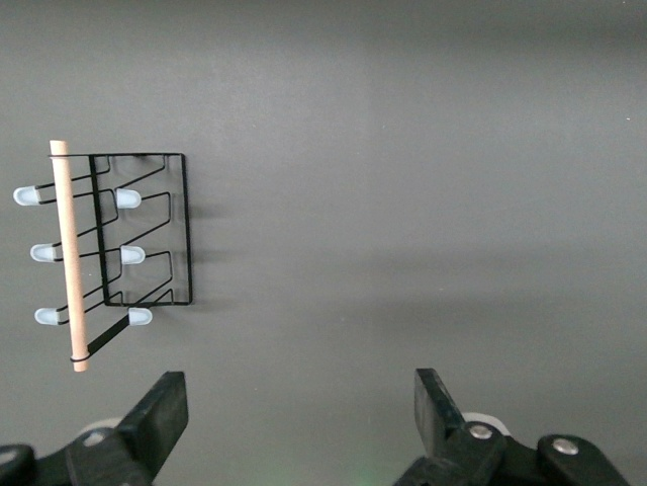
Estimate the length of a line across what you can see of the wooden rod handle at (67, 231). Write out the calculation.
Actual size ≈ 21.9 cm
Edge pixels: (58, 141), (81, 358)
Size in the image = √((81 - 58)² + (358 - 141)²) = 218 px
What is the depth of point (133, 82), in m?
0.537
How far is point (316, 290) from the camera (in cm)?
60.0
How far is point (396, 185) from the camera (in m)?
0.569
